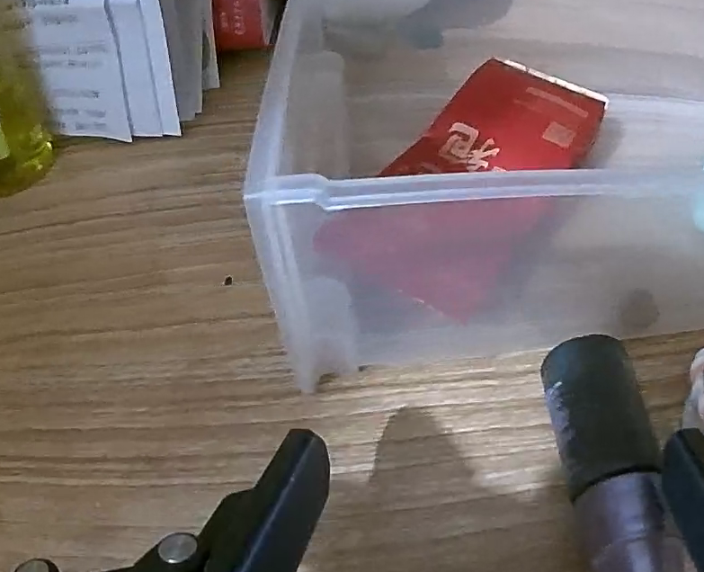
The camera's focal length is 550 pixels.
the wooden counter at (45, 359) distance to camera	176 mm
depth reading for the surface at (435, 244)	116 mm
straight-line distance the wooden counter at (45, 359) to the surface at (372, 396)	119 mm
sensor-to-surface at (254, 500) distance	91 mm
line length the surface at (373, 214) to the surface at (426, 298)	35 mm
measured distance the surface at (435, 244) to the surface at (509, 325)	48 mm
